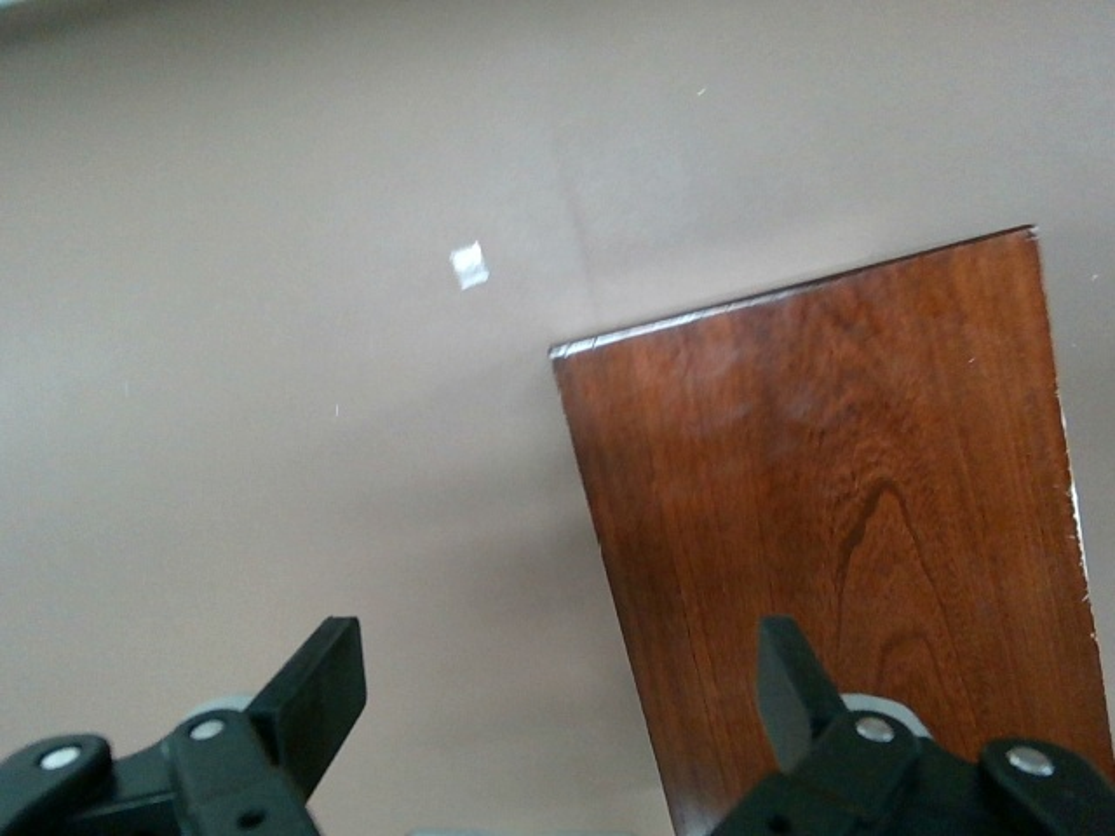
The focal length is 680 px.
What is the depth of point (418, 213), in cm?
54.7
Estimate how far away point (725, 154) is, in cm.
53.4
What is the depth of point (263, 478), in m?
0.59
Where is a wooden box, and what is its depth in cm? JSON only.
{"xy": [854, 540], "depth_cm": 36.5}
